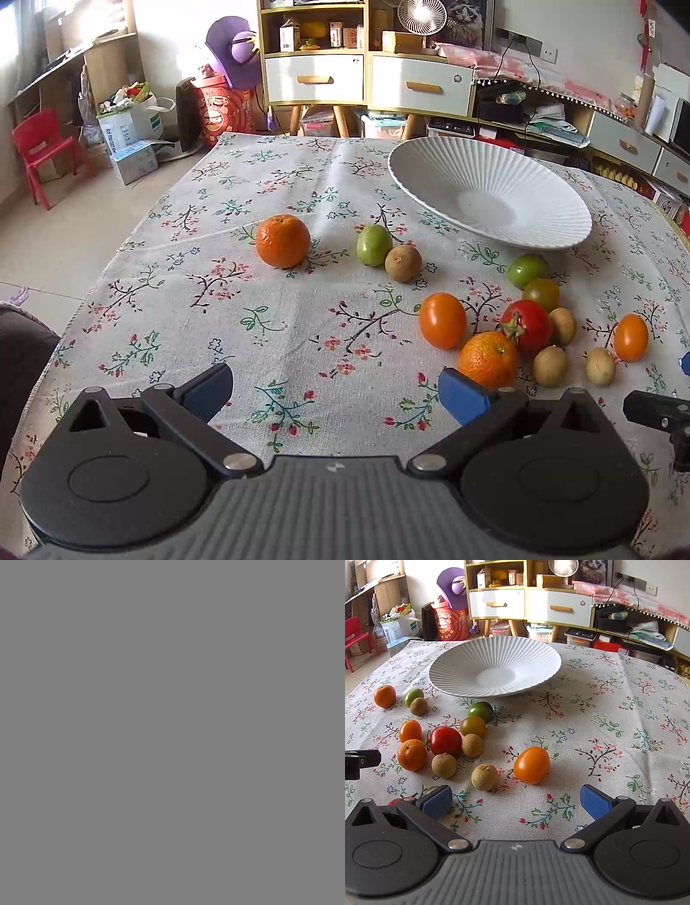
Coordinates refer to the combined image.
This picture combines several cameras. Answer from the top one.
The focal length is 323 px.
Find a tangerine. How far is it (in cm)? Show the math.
Location: (282, 242)
Edges: (255, 242), (310, 242)
Span in the image = 310 - 255 = 55 px
Actual span ≈ 4.1 cm
Depth = focal length · actual span / span in the image = 323 · 4.1 / 55 = 24.1 cm
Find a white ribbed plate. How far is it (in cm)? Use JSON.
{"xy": [431, 173], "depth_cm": 30.3}
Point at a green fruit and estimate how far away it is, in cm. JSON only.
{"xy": [373, 244], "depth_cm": 23.1}
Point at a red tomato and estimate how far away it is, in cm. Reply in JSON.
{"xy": [533, 326], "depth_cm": 16.9}
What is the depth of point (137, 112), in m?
1.054
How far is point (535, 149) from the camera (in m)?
1.006
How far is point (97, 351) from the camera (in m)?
0.189
